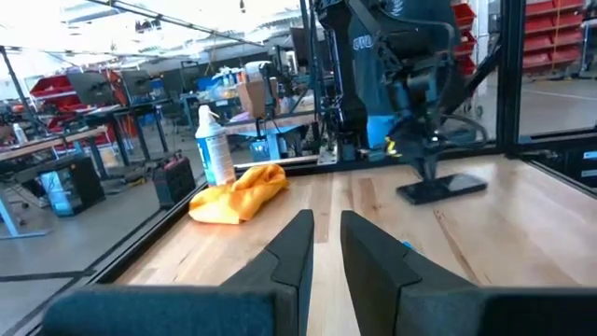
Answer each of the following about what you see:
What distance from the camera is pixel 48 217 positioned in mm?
3253

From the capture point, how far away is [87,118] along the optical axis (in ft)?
12.062

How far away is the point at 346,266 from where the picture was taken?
9.7cm

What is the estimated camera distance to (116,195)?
360.7cm

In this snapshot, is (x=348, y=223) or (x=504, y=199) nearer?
(x=348, y=223)

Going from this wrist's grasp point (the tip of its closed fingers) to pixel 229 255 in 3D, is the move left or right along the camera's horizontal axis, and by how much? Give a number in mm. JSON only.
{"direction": "left", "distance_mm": 121}

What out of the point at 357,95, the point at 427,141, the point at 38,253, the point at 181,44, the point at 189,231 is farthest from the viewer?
the point at 181,44

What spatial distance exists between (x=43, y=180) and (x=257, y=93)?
259.6 cm

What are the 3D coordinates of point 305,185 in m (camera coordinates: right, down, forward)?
(0.012, 0.035, 0.721)

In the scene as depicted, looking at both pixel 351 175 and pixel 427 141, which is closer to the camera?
pixel 427 141

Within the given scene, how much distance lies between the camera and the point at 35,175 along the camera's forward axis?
9.923 ft

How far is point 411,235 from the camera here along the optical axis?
442mm

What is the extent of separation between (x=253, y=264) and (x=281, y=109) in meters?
2.375

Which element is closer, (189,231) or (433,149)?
(433,149)

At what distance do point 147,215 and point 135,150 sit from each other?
224.2 cm

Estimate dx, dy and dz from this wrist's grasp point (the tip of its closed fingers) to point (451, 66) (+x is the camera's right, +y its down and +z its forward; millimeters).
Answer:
(206, -168, 322)

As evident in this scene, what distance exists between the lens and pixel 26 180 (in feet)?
9.724

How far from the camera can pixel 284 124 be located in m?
2.256

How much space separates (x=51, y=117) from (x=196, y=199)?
153.67 inches

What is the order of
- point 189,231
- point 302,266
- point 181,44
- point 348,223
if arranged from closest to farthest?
1. point 302,266
2. point 348,223
3. point 189,231
4. point 181,44

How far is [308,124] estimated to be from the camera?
243.3cm

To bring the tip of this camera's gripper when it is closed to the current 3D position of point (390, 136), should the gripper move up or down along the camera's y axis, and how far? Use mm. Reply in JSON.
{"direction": "up", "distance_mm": 76}

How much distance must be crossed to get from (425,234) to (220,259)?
0.311 meters

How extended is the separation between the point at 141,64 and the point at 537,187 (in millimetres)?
5283

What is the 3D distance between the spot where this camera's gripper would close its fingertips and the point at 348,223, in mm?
17

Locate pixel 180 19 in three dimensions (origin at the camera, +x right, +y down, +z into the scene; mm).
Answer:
(-1794, -2263, 4487)

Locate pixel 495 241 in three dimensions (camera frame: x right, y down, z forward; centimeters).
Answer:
(26.0, 9.4, 39.8)
